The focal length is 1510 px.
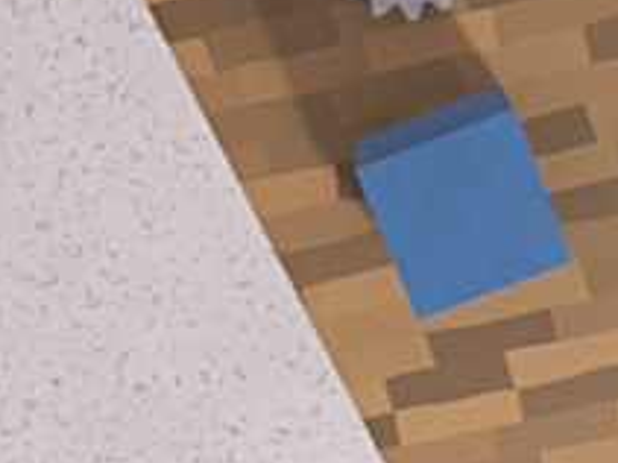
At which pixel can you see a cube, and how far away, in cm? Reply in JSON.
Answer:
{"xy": [461, 203], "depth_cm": 35.8}

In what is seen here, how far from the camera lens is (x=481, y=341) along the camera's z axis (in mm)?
408

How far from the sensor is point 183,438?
0.417m

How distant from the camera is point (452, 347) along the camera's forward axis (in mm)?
409

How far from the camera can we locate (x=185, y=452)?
1.373ft

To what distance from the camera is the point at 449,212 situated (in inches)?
14.14
